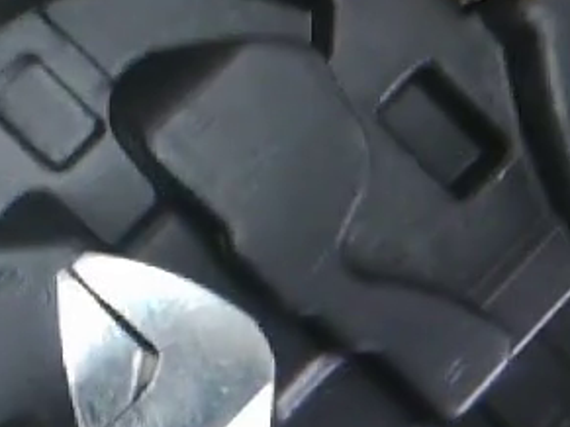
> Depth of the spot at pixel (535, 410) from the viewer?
The camera is 20.7 cm from the spot at pixel (535, 410).
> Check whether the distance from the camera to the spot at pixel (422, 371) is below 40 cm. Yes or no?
yes
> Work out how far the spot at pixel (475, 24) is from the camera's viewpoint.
Roughly 20.7 cm.
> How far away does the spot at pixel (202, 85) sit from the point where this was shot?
The camera is 18.7 cm from the spot at pixel (202, 85).
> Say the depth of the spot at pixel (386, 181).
I'd say 19.7 cm.
